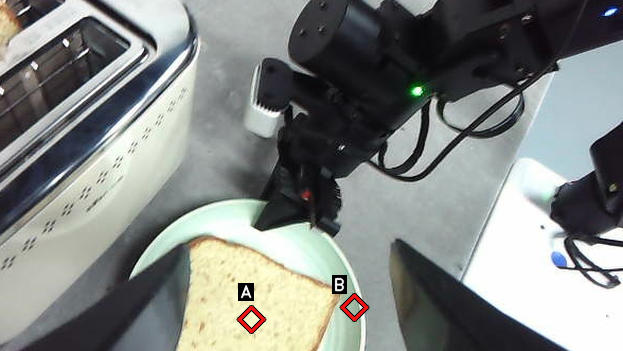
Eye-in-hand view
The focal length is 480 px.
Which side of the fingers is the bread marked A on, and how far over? 35 mm to the left
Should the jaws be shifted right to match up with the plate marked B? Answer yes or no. yes
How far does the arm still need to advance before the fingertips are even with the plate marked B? 250 mm
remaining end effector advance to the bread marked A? 226 mm
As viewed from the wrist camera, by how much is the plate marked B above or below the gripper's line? 225 mm down
